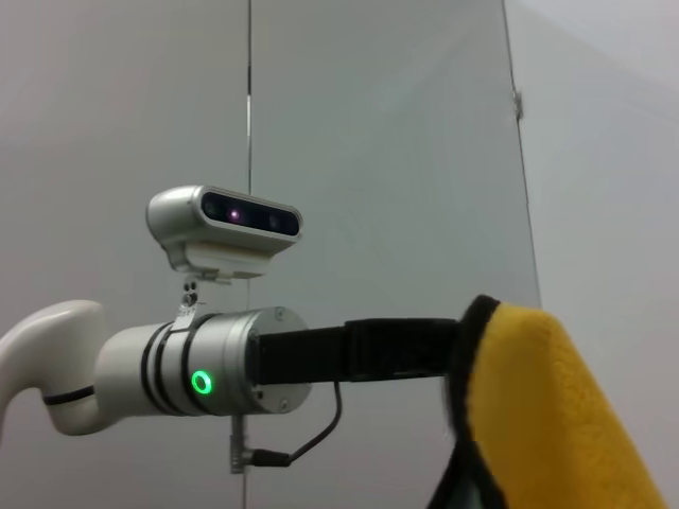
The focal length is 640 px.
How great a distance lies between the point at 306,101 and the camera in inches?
32.73

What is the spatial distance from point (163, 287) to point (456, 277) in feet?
1.19

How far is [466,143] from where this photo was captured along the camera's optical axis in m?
0.90

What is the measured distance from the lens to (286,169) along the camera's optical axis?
31.46 inches

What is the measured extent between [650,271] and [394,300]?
28.6 centimetres

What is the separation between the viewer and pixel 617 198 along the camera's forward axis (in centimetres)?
74.1

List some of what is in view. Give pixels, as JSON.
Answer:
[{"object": "towel", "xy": [541, 415]}]

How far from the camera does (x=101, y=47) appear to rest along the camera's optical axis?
2.503 ft

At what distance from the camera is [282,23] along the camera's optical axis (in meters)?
0.85

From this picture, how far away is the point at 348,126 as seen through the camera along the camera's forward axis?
0.84m

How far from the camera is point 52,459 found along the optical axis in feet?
2.08

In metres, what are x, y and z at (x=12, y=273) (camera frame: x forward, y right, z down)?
(0.680, -0.351, 0.018)

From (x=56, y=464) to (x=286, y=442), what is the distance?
22.8cm

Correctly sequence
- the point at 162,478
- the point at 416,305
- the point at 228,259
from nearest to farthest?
the point at 228,259 < the point at 162,478 < the point at 416,305

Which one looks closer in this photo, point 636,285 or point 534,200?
point 636,285

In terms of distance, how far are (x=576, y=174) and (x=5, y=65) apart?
2.250 ft

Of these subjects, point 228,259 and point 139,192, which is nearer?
point 228,259

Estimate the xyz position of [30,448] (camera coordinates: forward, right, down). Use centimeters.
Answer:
(63.3, -30.9, 18.8)
